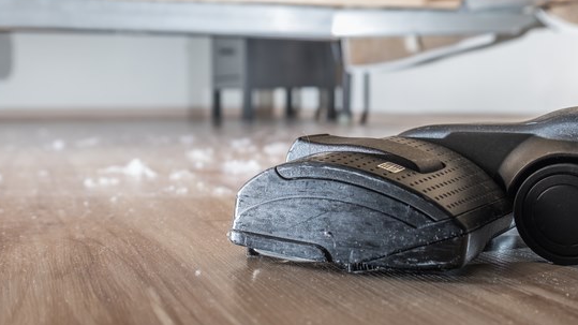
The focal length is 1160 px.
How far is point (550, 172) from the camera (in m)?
0.571
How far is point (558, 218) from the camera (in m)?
0.575
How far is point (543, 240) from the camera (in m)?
0.579
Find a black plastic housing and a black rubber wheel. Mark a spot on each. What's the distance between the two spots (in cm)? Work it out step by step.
Black plastic housing: pixel (371, 206), depth ~ 55.4 cm
Black rubber wheel: pixel (571, 213), depth ~ 57.2 cm
Offset in the image plane ~ 10.0 cm
Depth offset = 57.2 - 55.4 = 1.8 cm
Distance = sqrt(offset in the image plane**2 + depth offset**2) = sqrt(10.0**2 + 1.8**2) = 10.2 cm
